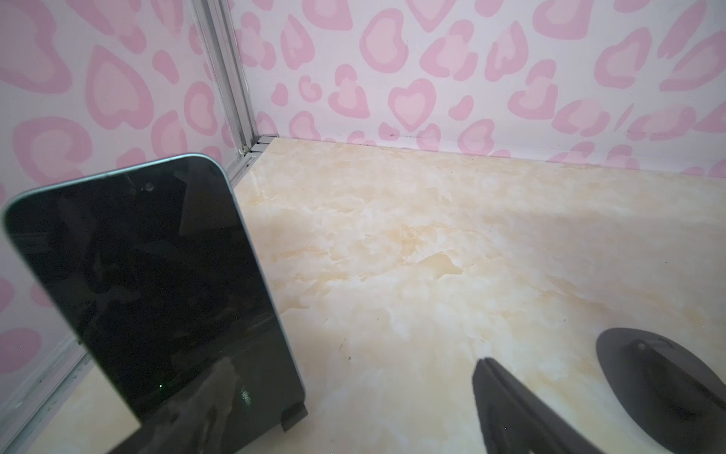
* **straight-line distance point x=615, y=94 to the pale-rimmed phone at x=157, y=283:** 549 millimetres.
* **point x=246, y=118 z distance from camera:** 446 millimetres.
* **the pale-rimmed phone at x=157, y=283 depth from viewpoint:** 107 millimetres.
